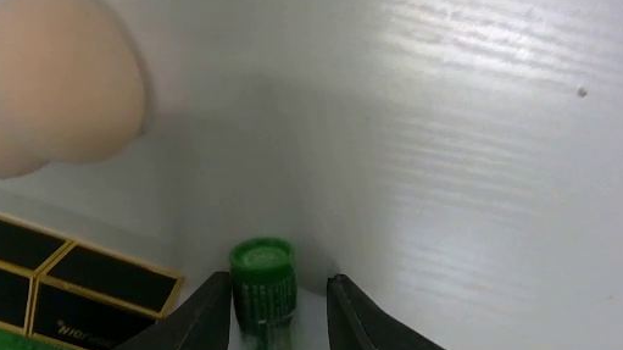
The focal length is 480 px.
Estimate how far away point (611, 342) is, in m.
0.151
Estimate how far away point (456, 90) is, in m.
0.124
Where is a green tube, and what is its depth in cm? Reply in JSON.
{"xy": [266, 342], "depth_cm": 13.9}
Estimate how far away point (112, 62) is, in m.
0.111
